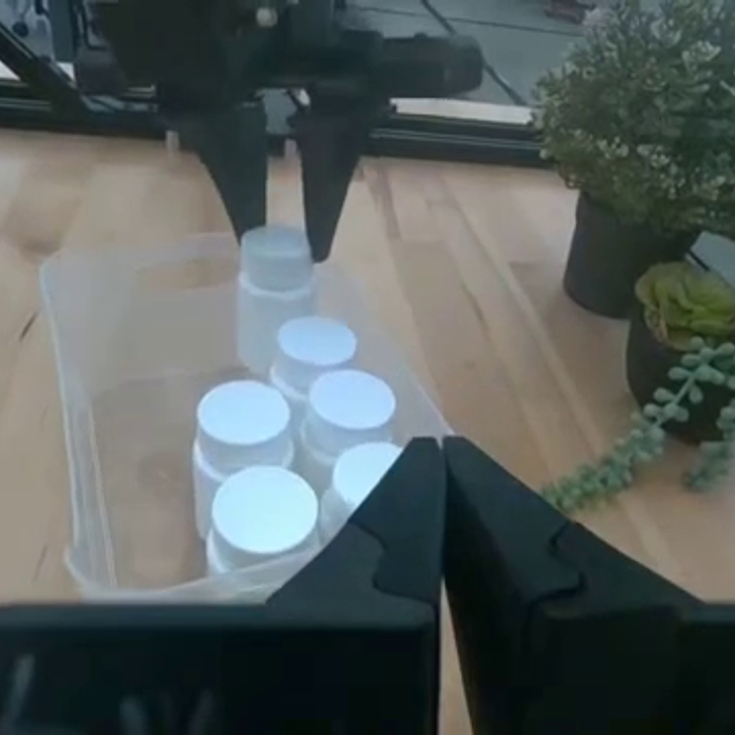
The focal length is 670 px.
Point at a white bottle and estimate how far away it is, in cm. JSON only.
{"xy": [241, 437], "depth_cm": 24.7}
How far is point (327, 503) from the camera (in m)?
0.243
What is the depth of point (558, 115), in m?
0.406
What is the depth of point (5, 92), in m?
0.597
